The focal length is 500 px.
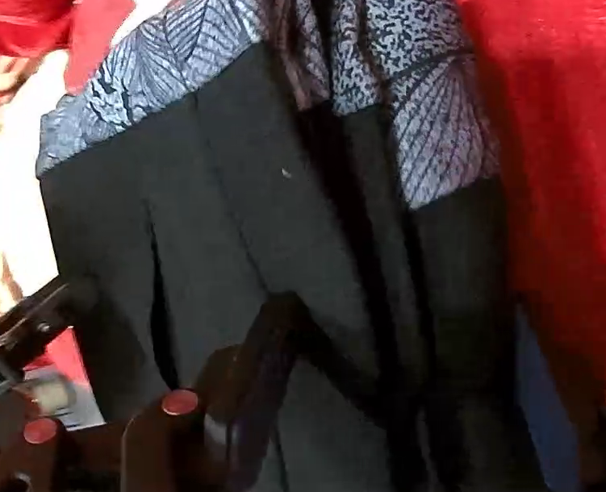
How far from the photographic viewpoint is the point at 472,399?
0.111 metres

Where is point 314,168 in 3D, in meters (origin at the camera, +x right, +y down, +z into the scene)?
(0.002, -0.016, 0.103)

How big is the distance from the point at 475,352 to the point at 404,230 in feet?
0.110

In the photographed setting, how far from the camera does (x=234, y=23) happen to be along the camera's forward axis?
10.2cm

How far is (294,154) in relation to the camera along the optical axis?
10.3 cm

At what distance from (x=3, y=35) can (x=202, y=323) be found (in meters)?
0.534

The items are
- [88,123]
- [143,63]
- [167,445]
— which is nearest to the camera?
[167,445]

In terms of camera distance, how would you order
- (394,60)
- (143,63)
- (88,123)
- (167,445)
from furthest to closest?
(88,123), (143,63), (394,60), (167,445)

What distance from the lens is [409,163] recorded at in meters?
0.105

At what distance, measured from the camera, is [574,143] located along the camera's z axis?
119 millimetres

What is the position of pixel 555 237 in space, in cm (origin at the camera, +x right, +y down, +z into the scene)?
(7.0, -0.1, 12.8)

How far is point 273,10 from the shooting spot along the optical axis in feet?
0.324

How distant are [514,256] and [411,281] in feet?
0.159

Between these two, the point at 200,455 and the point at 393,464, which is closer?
the point at 200,455

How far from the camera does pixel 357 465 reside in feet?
0.382

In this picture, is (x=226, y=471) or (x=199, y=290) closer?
(x=226, y=471)

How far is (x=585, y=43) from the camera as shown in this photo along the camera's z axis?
11.1 centimetres

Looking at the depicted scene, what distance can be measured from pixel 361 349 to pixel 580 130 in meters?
0.082

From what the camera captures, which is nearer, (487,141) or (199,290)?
(487,141)

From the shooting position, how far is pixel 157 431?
7.8 centimetres

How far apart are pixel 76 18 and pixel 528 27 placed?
0.477 meters

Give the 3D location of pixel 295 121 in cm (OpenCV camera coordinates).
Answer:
(-0.2, -2.6, 10.2)
